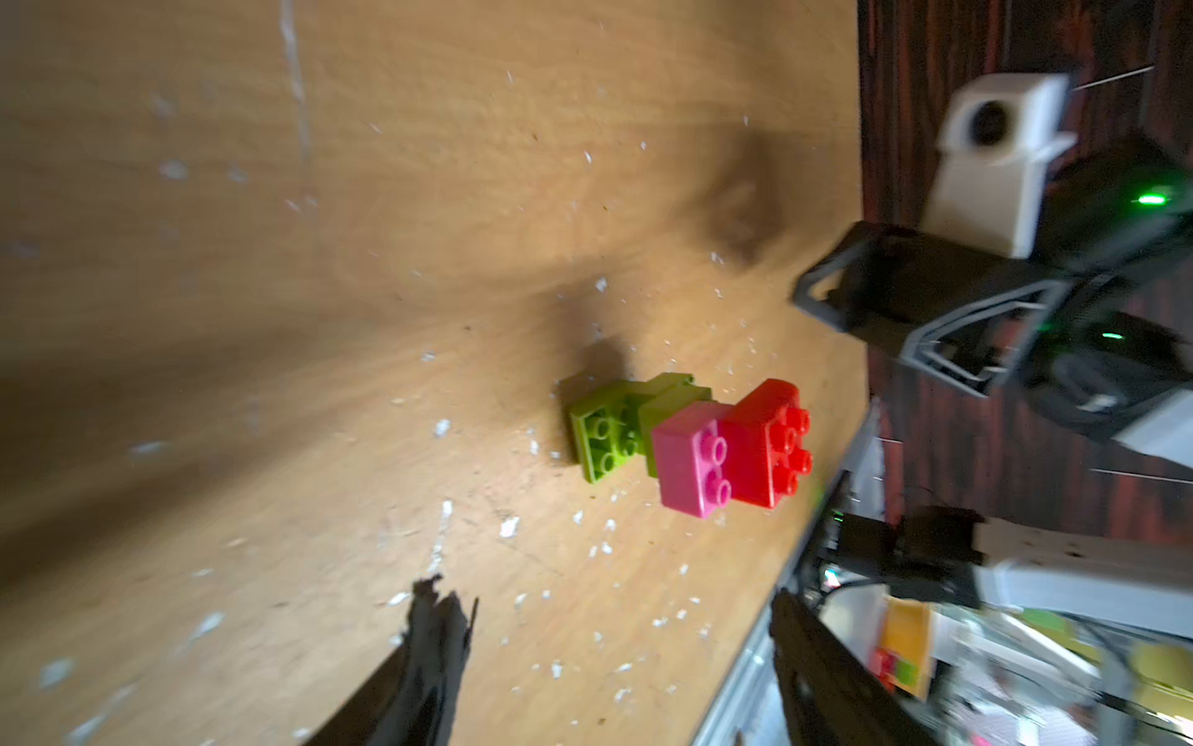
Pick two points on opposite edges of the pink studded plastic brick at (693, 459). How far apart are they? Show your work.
Actual size ≈ 2.6 cm
Opposite edges: (656, 459), (725, 460)
Apparent size = sqrt((725 - 656)^2 + (460 - 459)^2) = 69 px
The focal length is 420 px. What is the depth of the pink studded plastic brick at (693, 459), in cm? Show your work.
Depth = focal length * actual size / apparent size = 420 * 2.6 / 69 = 15.8 cm
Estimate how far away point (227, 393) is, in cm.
11.4
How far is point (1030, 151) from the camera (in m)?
0.191
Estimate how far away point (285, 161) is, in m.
0.121
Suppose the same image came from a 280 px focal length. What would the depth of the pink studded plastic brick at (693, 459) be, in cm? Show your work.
Depth = focal length * actual size / apparent size = 280 * 2.6 / 69 = 10.6 cm
